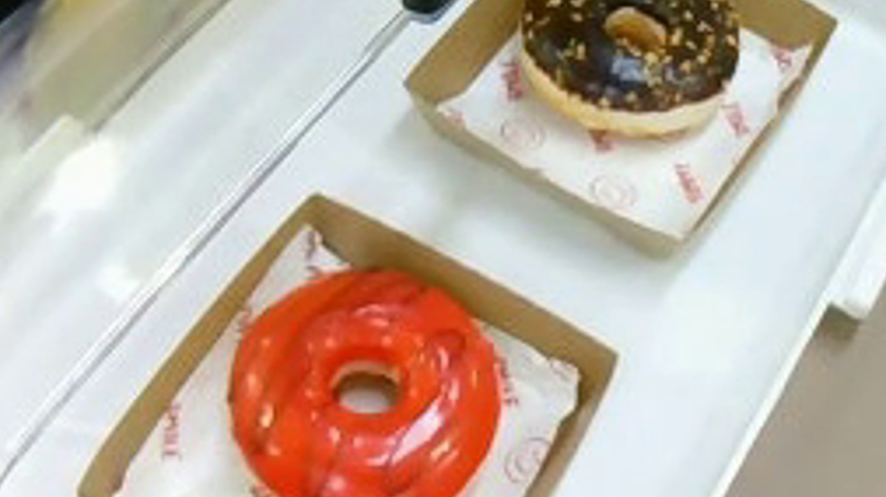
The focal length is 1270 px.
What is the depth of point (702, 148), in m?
0.525
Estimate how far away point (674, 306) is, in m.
0.483
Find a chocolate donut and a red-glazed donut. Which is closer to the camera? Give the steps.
Chocolate donut: pixel (628, 40), depth: about 52.4 cm
Red-glazed donut: pixel (397, 460), depth: about 39.2 cm
Compare the depths: 39.2 < 52.4
Closer: red-glazed donut
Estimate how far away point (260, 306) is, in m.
0.437
